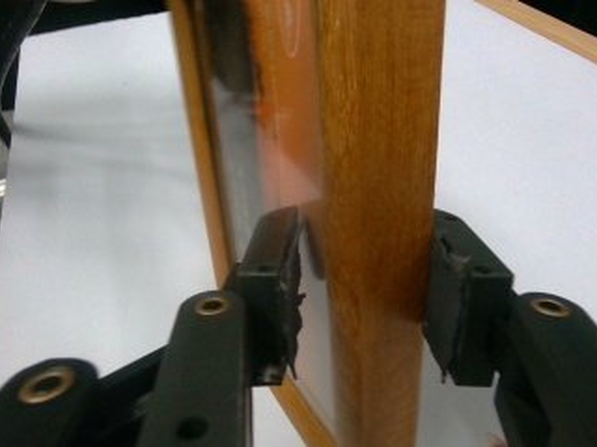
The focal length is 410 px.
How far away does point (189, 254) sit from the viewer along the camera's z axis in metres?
0.243

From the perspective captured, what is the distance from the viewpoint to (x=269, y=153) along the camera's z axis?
0.371 ft

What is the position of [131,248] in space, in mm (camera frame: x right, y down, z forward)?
(-100, 15, 249)

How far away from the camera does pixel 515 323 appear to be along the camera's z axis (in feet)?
0.211

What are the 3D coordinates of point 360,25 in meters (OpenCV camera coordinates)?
(0.010, -0.032, 0.065)

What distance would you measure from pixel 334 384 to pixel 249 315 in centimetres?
3.8

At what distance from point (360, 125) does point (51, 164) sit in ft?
1.025

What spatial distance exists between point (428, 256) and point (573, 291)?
173 millimetres

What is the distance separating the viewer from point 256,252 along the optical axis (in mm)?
82

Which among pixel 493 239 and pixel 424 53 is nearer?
pixel 424 53

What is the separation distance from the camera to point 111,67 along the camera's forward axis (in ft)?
1.345

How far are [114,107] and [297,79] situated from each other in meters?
0.326

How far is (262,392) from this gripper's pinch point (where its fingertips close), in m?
0.108

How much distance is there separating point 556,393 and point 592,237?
8.97 inches

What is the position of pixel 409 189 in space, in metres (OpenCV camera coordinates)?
(0.021, -0.007, 0.076)

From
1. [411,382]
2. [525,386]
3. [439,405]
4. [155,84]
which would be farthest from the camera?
[155,84]

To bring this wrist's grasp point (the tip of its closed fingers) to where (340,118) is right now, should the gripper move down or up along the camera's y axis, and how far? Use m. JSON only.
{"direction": "up", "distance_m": 0.025}

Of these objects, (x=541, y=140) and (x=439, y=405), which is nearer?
(x=439, y=405)

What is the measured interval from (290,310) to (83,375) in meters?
0.035

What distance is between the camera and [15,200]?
11.25 inches

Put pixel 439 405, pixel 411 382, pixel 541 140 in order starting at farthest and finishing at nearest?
pixel 541 140 → pixel 439 405 → pixel 411 382

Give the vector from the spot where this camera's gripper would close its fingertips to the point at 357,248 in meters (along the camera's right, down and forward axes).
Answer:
(-0.003, -0.002, -0.034)

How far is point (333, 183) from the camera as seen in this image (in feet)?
0.250

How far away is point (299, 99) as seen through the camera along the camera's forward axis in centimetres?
8.6

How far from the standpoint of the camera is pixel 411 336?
9.1cm

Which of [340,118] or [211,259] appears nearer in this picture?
[340,118]

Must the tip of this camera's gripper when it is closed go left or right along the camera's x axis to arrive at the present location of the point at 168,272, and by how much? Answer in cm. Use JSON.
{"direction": "left", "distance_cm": 8.8}
